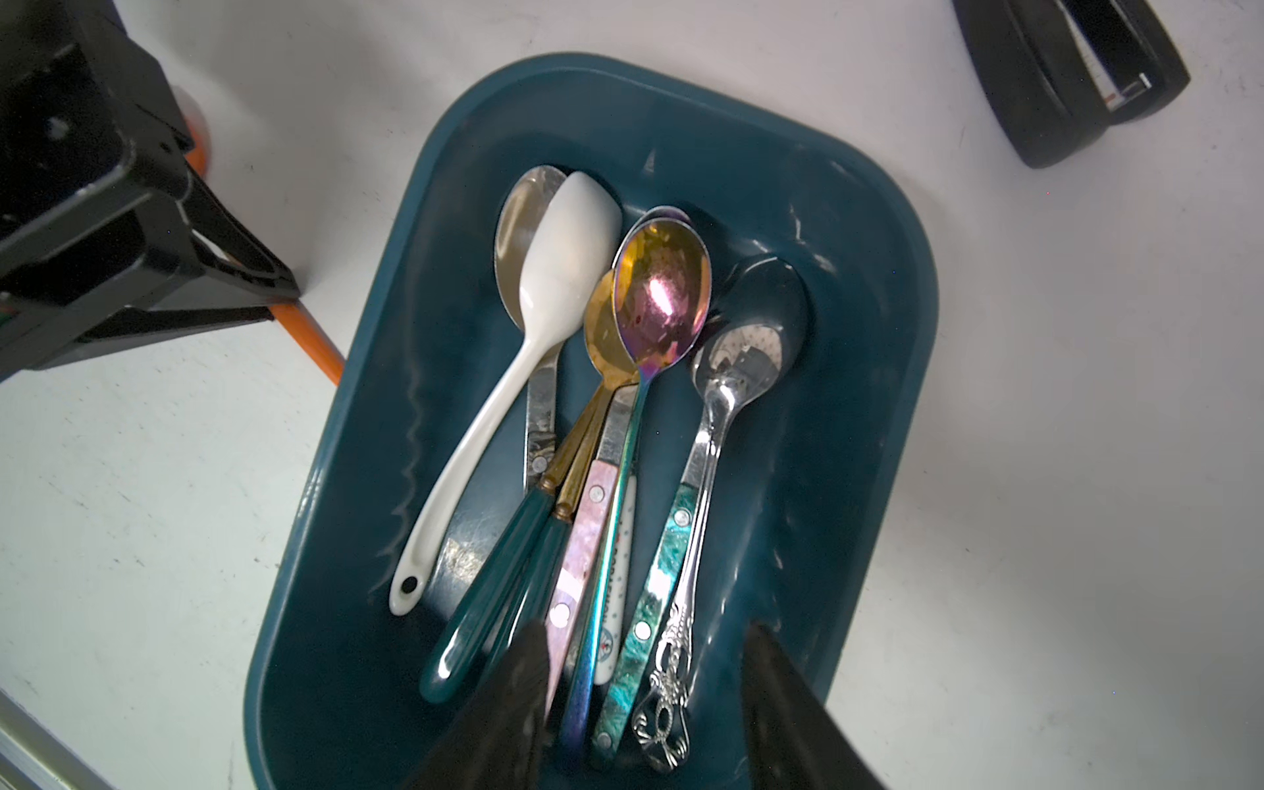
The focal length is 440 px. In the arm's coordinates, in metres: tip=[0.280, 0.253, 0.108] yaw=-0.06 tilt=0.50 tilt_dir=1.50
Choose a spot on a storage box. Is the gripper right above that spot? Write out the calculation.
Storage box: pixel (382, 437)
Going straight down, the gripper lands at: (631, 531)
Gap right in the image ≈ -0.085 m
Gap up in the image ≈ 0.039 m
Image right, in the arm's axes = (cos(yaw), sin(yaw)) = (cos(-0.06), sin(-0.06)) = (0.998, -0.060)
Image up, in the arm's axes = (-sin(yaw), cos(yaw)) = (0.060, 0.998)
Move = gap right × image right + gap up × image up = -0.085 × (0.998, -0.060) + 0.039 × (0.060, 0.998) = (-0.082, 0.044) m
Goal = tip + move = (0.280, 0.253) + (-0.082, 0.044) = (0.198, 0.297) m
Distance to move = √((-0.082)² + 0.044²) = 0.093 m
Lined up (within 0.02 m)? 0.093 ≥ 0.02, so no
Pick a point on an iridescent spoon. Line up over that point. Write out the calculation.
Iridescent spoon: pixel (663, 295)
Going straight down, the gripper lands at: (631, 531)
Gap right in the image ≈ 0.013 m
Gap up in the image ≈ 0.089 m
Image right, in the arm's axes = (cos(yaw), sin(yaw)) = (cos(-0.06), sin(-0.06)) = (0.998, -0.060)
Image up, in the arm's axes = (-sin(yaw), cos(yaw)) = (0.060, 0.998)
Move = gap right × image right + gap up × image up = 0.013 × (0.998, -0.060) + 0.089 × (0.060, 0.998) = (0.018, 0.088) m
Goal = tip + move = (0.280, 0.253) + (0.018, 0.088) = (0.298, 0.341) m
Distance to move = √(0.018² + 0.088²) = 0.090 m
Lined up already (within 0.02 m)? 0.090 ≥ 0.02, so no
